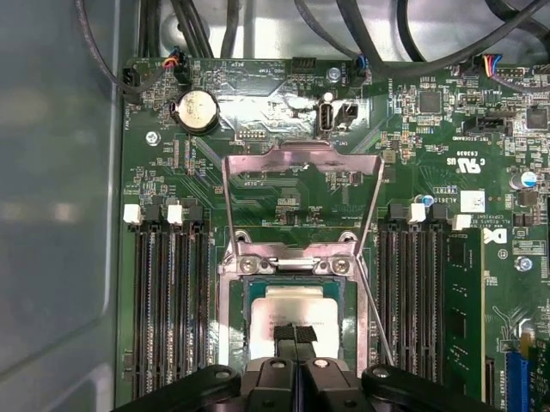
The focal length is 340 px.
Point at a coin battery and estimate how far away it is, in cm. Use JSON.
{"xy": [196, 112], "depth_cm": 17.4}
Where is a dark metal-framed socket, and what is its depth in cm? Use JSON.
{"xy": [230, 300], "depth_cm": 17.4}
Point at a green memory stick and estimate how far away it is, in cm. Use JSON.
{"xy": [464, 300], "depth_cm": 15.5}
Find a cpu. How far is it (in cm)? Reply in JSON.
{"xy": [296, 307], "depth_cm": 16.8}
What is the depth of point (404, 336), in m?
0.174
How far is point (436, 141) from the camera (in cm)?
18.0
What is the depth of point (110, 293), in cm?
17.0
